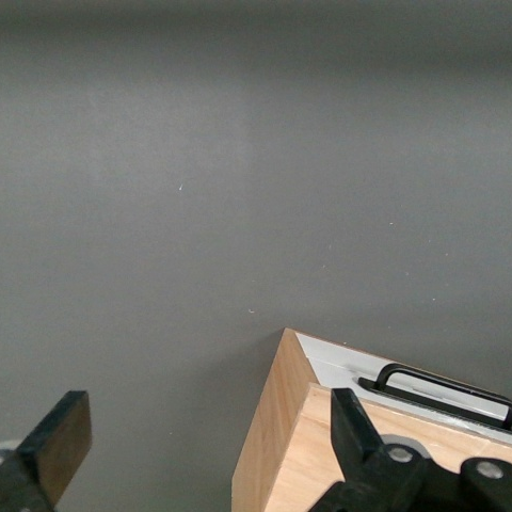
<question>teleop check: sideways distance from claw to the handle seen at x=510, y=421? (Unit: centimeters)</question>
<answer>right 31 cm</answer>
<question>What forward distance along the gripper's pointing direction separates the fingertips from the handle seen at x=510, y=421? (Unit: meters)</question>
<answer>about 0.28 m</answer>
